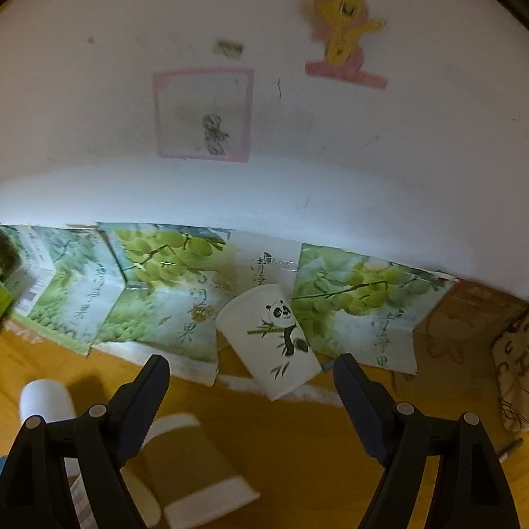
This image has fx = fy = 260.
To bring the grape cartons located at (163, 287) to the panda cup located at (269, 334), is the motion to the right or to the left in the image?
right
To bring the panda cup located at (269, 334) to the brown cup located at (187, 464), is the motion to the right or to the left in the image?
left
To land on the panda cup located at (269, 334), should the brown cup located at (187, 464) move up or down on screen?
up
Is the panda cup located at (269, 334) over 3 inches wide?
no
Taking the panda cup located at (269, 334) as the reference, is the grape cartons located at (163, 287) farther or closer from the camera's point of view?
farther
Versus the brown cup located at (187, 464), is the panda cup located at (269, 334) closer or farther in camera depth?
farther
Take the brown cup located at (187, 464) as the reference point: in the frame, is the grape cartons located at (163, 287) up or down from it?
up
